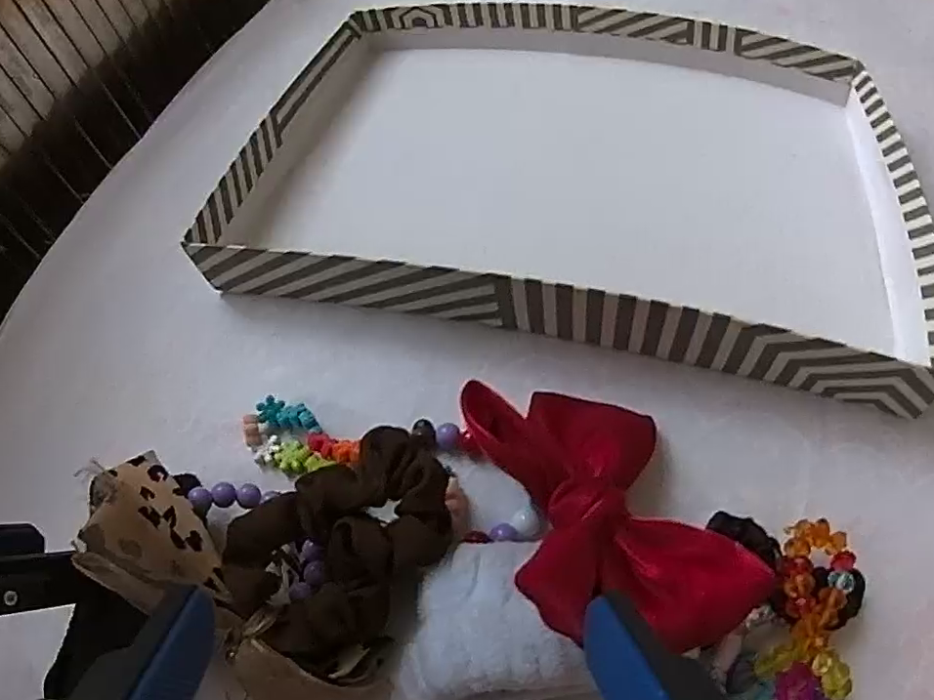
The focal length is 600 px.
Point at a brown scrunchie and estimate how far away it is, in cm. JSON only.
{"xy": [367, 555], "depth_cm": 17.4}
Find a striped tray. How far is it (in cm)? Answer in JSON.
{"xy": [622, 321], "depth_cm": 19.8}
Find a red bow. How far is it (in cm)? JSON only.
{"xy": [573, 453], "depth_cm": 17.4}
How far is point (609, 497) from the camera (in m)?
0.155
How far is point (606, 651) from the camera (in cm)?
9.6
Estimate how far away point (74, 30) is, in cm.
37.6
